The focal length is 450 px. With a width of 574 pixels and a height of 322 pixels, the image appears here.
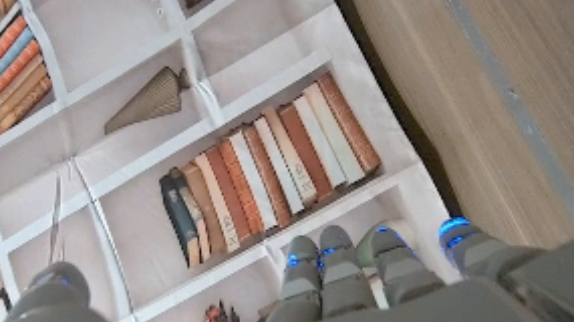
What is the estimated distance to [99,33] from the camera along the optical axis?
0.643 metres

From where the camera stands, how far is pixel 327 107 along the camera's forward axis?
55.2 centimetres

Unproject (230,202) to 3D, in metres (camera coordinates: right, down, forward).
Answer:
(-0.072, 0.048, 0.545)

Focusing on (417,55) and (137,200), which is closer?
(417,55)

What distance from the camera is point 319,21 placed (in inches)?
22.41

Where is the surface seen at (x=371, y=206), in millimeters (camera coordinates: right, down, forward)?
(90, 48, 509)

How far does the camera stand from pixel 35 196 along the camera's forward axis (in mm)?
583

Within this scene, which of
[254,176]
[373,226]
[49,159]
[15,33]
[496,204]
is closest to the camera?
[496,204]

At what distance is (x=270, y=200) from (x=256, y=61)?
16.5cm

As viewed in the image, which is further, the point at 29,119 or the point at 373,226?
the point at 29,119

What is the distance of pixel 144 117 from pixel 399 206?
0.340 m

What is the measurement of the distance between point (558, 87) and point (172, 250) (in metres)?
0.426

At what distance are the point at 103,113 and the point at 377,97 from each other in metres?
0.369

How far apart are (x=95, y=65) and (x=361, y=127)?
39.0 centimetres

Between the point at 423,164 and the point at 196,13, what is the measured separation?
35.6cm

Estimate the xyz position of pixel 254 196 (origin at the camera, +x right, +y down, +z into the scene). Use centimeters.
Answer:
(-4.2, 4.1, 54.0)

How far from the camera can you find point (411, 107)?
0.531 meters

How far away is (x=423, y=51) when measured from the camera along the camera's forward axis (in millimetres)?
426

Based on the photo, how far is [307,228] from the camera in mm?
512

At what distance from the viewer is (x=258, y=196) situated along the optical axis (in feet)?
1.769

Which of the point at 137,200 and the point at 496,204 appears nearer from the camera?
the point at 496,204

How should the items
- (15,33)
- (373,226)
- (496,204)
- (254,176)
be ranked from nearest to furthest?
(496,204)
(373,226)
(254,176)
(15,33)

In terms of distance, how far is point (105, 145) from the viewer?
58.6cm
